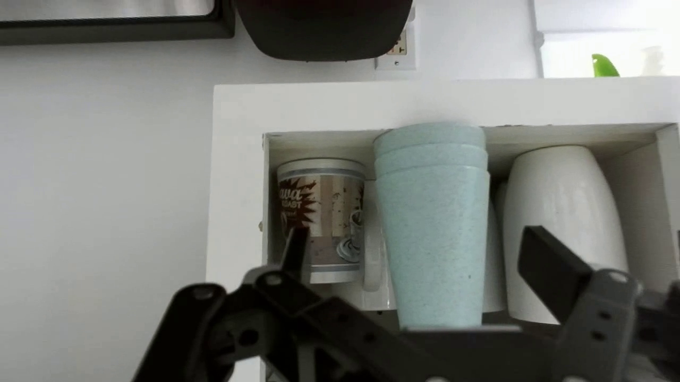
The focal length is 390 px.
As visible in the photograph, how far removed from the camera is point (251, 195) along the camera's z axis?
0.909 ft

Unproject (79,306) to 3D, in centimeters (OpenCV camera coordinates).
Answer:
(-39.8, 17.2, 59.0)

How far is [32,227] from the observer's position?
59.7 centimetres

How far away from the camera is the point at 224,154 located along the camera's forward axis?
281 millimetres

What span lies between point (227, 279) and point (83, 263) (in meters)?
0.460

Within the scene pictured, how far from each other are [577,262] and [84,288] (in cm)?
67.2

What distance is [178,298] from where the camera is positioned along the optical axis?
4.14 inches

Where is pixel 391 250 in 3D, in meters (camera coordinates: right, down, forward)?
(0.036, 0.042, 0.288)

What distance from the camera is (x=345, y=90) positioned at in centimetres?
29.6

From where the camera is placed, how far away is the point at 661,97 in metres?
0.296

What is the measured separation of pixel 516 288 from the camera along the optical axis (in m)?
0.347

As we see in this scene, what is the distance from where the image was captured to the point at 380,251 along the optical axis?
1.321 feet

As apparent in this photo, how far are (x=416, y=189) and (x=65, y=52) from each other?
0.642 m

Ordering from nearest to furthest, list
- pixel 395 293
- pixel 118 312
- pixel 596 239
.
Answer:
pixel 395 293 → pixel 596 239 → pixel 118 312

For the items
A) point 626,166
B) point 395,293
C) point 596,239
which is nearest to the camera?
point 395,293

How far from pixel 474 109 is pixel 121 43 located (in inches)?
23.05

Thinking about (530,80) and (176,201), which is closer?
(530,80)

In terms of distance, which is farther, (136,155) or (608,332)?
(136,155)

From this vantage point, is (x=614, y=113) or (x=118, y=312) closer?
(x=614, y=113)

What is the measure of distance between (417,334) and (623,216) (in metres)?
0.346

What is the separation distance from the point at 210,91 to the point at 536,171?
0.492 metres

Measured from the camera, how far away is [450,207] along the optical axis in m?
0.267

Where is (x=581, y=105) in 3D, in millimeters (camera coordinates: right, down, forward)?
(180, -66, 294)
